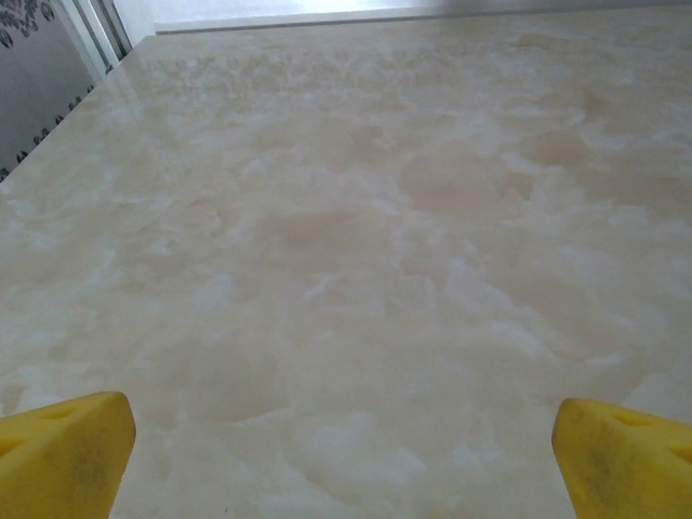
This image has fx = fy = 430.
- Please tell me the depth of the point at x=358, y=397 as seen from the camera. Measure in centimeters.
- 16.0 cm.
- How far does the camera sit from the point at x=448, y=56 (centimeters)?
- 33.3 cm.
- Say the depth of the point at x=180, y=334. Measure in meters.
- 0.187 m.
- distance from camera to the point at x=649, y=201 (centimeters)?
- 21.0 cm.
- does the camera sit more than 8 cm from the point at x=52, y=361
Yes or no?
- Yes.
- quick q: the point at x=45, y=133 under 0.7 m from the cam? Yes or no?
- Yes.
